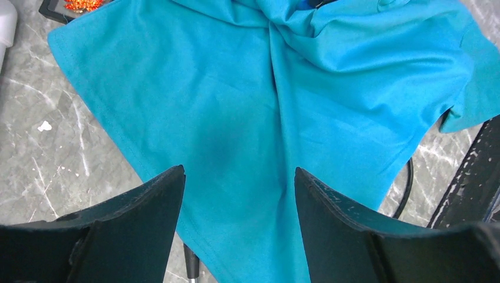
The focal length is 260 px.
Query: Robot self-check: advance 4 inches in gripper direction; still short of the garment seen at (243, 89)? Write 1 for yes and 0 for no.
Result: 1
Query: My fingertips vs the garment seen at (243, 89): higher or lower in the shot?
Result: lower
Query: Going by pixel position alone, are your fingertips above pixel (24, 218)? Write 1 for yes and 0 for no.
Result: 1
